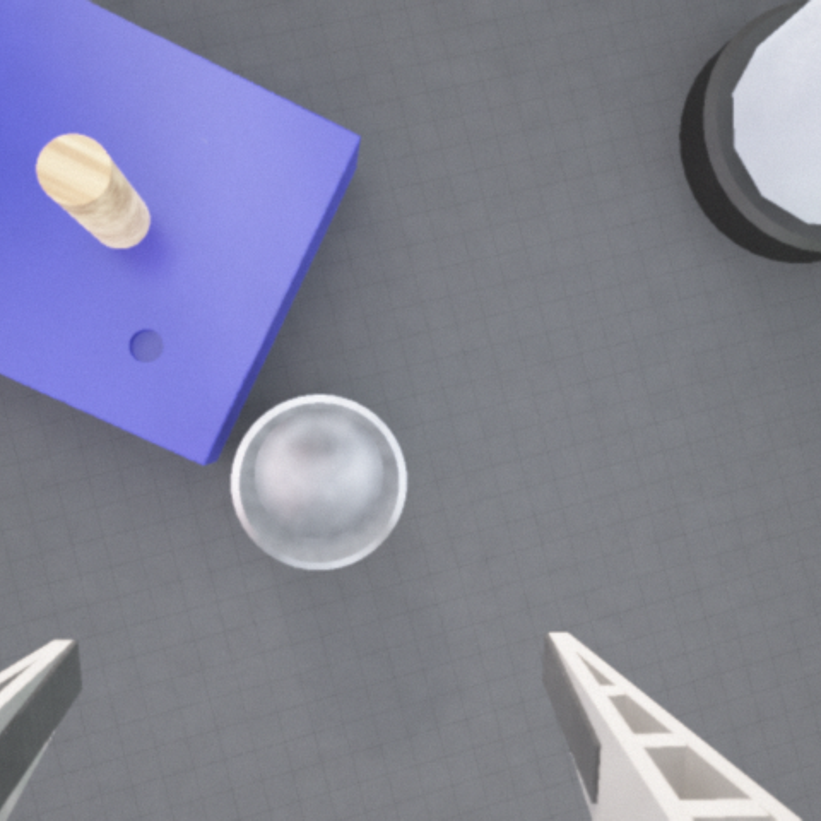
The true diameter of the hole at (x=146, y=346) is 1 cm.
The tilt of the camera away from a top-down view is 8°.
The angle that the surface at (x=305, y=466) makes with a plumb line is 90°.
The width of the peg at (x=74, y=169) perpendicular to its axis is 2 cm.
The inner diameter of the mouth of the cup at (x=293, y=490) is 5 cm.
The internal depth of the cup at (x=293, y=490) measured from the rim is 4 cm.
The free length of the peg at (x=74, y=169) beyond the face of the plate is 4 cm.
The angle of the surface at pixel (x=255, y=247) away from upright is 90°.
